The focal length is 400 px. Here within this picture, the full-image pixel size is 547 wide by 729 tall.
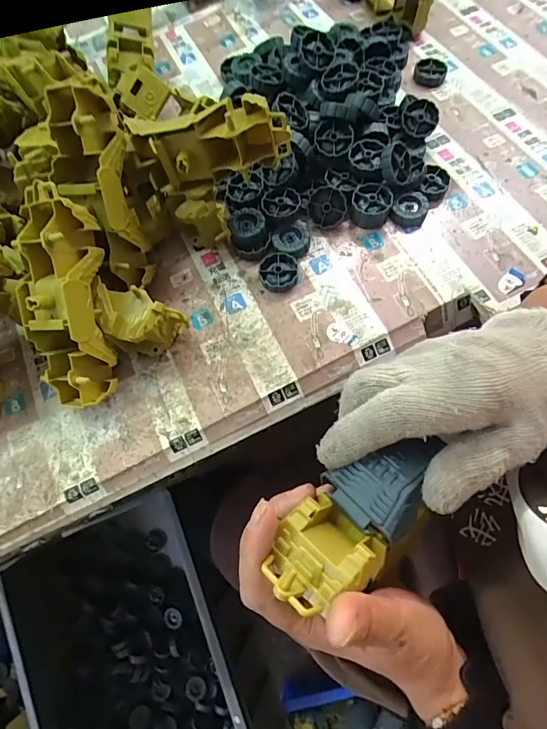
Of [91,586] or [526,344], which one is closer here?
[526,344]

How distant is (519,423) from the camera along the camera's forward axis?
0.729ft

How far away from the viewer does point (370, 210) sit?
39.9 centimetres

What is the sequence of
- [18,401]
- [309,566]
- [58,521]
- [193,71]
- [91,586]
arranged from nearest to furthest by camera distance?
[309,566] < [58,521] < [18,401] < [193,71] < [91,586]

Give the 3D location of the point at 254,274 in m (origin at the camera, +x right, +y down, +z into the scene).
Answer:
(-0.019, -0.091, 0.408)

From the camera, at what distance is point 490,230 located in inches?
16.09

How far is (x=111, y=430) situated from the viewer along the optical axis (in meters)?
0.361

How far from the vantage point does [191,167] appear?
1.188ft

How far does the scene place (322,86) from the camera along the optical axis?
420 millimetres

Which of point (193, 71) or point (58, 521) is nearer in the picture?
point (58, 521)

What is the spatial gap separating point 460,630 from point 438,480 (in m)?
0.133

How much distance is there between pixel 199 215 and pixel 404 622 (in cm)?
35.3

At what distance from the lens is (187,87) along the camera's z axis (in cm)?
51.7

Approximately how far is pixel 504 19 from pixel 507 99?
120 mm

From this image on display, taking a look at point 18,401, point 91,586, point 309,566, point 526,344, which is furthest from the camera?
point 91,586

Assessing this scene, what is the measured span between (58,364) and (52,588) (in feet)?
2.048

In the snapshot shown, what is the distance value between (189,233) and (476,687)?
1.399 ft

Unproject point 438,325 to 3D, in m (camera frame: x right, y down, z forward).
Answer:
(0.161, -0.038, 0.393)

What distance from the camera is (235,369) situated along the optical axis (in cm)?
37.5

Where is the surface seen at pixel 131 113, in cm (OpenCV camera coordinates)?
(-15.8, -27.9, 44.8)

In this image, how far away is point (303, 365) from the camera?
14.64 inches

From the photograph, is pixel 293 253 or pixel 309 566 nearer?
pixel 309 566

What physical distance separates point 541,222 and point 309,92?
277mm
